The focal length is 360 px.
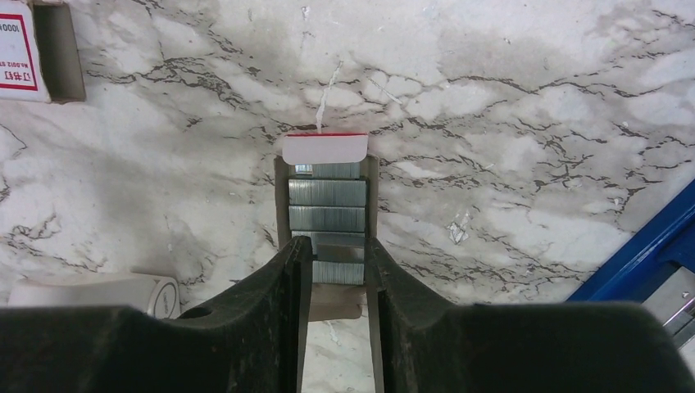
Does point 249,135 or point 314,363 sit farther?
point 314,363

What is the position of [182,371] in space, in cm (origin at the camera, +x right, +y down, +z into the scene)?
(-2.0, 2.1, 4.3)

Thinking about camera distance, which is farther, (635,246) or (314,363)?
(314,363)

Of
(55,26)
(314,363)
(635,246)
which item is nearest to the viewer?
(55,26)

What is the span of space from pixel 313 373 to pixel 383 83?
6.50 inches

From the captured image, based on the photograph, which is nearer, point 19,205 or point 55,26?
point 55,26

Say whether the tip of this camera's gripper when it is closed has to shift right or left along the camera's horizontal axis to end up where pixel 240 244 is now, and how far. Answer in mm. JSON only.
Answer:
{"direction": "left", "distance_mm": 49}

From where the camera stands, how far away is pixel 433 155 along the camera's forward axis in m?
0.157

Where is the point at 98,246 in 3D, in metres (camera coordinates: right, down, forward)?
(-0.130, 0.025, 0.183)

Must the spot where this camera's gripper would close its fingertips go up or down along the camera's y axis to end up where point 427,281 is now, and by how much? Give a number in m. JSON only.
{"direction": "down", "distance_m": 0.023}

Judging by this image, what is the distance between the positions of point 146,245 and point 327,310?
99 millimetres

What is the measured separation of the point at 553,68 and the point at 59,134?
0.715 ft

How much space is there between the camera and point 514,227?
16.7cm

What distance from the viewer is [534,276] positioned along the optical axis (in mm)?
176

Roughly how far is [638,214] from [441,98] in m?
0.107

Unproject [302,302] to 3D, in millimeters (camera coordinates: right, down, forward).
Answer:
(-15, 34, 115)

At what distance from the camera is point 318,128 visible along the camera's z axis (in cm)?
15.5

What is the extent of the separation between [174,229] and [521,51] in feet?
0.577

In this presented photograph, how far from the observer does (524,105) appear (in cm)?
14.7

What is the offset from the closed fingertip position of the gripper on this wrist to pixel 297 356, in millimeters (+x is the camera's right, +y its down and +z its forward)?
(-10, 28, -43)

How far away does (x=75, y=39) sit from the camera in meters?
0.147

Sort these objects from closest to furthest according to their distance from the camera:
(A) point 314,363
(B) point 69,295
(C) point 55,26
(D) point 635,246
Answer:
(B) point 69,295 < (C) point 55,26 < (D) point 635,246 < (A) point 314,363

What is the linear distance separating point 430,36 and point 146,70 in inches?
4.70

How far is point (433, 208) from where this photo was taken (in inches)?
6.53

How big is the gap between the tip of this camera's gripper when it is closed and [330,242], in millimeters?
17

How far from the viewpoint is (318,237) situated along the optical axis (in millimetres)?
164

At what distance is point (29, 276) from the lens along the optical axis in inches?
7.55
